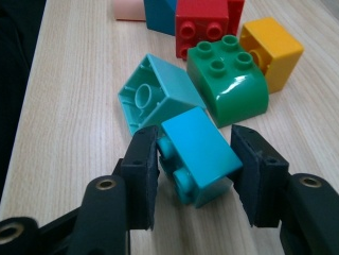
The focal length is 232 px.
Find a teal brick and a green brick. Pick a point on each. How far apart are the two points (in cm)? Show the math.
Teal brick: at (158, 96), depth ≈ 11.4 cm
Green brick: at (227, 82), depth ≈ 12.4 cm
Gap across the image ≈ 3.7 cm
Depth gap = 12.4 - 11.4 = 1.0 cm
Straight-line distance = sqrt(gap across the image^2 + depth gap^2) = sqrt(3.7^2 + 1.0^2) = 3.8 cm
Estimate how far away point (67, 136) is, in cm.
13.1
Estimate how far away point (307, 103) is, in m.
0.139
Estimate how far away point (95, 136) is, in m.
0.130
